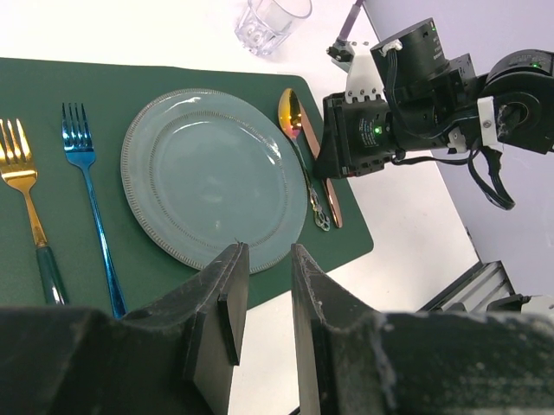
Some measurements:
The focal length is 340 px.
nearer of point (x=354, y=237) and point (x=363, y=129) = point (x=363, y=129)
depth reading for point (x=293, y=222) (cm) = 42
deeper object, point (x=254, y=13) vs point (x=177, y=207) = point (x=254, y=13)
point (x=138, y=208) z distance from camera (cm) = 32
direct distance point (x=138, y=208)–point (x=293, y=222) (cm) = 18
straight-line distance point (x=296, y=231) to point (x=363, y=129) (cm) = 14
point (x=177, y=207) distance from point (x=254, y=13) (cm) = 28
